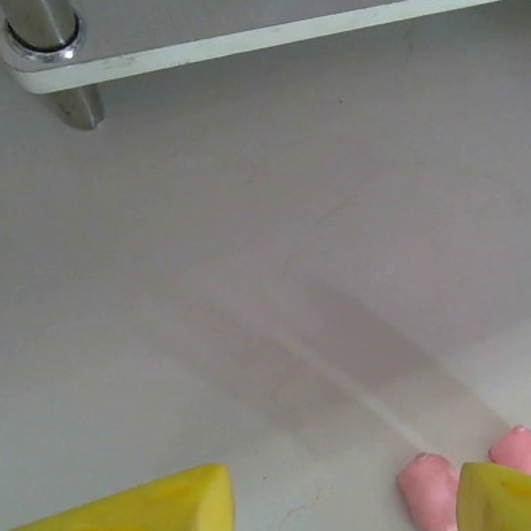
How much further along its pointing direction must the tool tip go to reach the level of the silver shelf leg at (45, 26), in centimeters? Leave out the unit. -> 16.1
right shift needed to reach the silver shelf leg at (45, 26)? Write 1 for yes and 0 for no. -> 0
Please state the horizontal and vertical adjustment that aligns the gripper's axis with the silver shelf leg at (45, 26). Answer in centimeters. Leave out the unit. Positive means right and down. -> -11.8, -7.8
